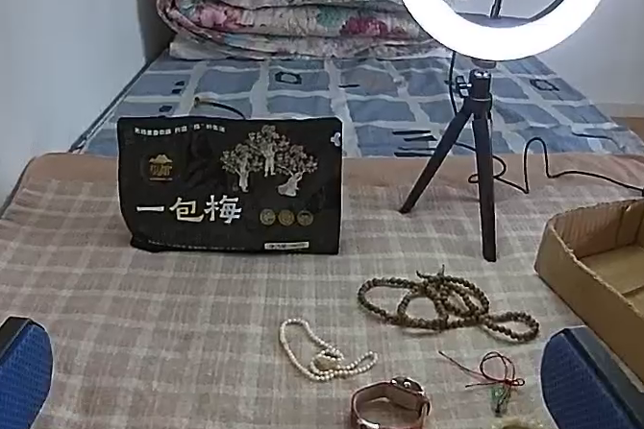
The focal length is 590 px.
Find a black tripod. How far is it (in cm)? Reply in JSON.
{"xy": [472, 113], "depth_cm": 62.9}
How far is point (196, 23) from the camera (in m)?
1.352
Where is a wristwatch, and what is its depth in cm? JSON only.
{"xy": [403, 391], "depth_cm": 42.3}
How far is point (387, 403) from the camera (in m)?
0.434
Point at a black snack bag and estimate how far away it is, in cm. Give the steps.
Position in the image: (200, 182)
Opposite edges: (120, 183), (341, 185)
Size in the image = sqrt((341 - 120)^2 + (185 - 183)^2) = 221 px
Actual size ≈ 23.3 cm
Distance = focal length * actual size / size in the image = 590 * 23.3 / 221 = 62.2 cm
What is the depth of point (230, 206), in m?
0.619
